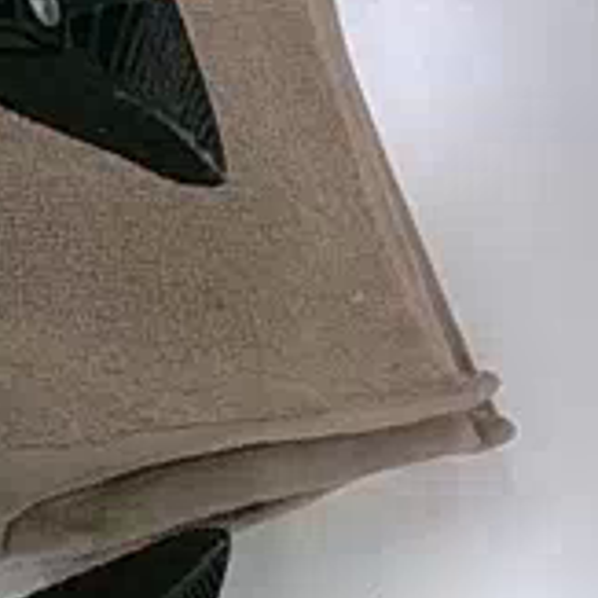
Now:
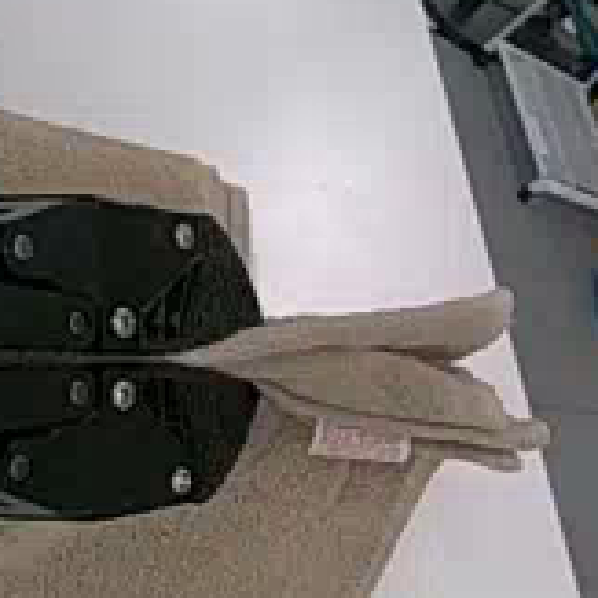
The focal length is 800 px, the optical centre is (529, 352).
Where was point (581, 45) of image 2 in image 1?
out of view
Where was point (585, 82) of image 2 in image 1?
out of view
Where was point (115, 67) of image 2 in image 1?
out of view
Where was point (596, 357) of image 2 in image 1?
out of view
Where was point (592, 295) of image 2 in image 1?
out of view
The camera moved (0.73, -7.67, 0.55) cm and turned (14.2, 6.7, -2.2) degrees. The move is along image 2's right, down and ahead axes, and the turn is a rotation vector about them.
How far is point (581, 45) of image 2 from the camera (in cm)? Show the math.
In image 1: out of view, so can't triangulate
Depth ≈ 277.8 cm
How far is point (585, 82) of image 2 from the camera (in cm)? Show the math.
In image 1: out of view, so can't triangulate
Depth ≈ 275.7 cm
